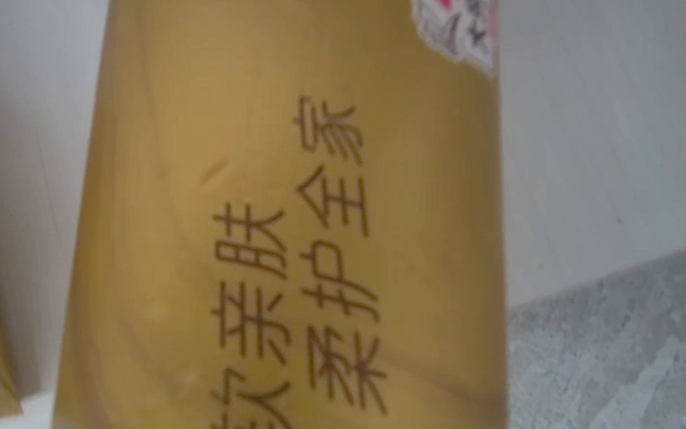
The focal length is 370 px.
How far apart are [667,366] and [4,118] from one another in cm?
32.1

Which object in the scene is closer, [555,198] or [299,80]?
[299,80]

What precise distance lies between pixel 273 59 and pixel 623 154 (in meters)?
0.14

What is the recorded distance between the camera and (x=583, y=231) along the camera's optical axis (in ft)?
0.49

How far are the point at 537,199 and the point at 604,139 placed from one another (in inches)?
1.22

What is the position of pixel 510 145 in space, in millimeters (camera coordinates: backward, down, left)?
(-154, -21, -57)

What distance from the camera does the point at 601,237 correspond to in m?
0.15

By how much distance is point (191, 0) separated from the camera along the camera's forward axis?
0.220 feet

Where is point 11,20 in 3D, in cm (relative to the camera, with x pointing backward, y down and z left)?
(-15.0, -7.9, 14.3)

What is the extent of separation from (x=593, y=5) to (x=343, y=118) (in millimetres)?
150

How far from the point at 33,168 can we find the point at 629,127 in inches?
8.80

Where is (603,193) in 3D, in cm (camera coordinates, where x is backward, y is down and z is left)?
(-15.4, -0.4, -8.7)

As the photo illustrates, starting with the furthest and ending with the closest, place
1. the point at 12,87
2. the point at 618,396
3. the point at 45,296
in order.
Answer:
the point at 618,396
the point at 12,87
the point at 45,296

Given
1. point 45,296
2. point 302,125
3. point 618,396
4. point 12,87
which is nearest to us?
point 302,125

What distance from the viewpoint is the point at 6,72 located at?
0.14m

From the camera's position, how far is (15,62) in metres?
0.14

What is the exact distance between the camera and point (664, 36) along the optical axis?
0.17 m

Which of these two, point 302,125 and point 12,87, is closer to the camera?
point 302,125

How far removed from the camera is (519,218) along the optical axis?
0.485ft

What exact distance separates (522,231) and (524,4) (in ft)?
0.27

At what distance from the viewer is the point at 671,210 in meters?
0.15

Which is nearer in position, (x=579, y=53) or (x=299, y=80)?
(x=299, y=80)

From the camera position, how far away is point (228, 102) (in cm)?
6.1
